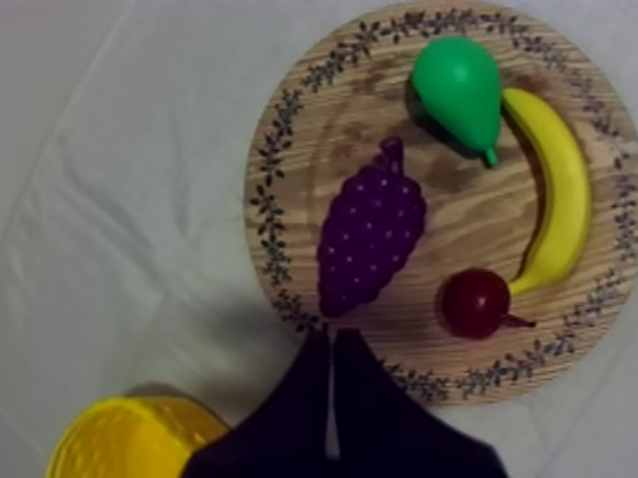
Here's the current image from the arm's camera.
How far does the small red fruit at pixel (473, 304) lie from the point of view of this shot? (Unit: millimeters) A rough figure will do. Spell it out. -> three hundred twenty-five millimetres
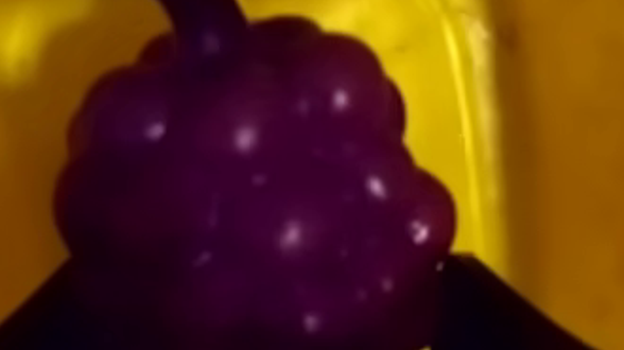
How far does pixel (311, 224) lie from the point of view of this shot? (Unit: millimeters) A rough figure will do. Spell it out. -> one hundred ten millimetres
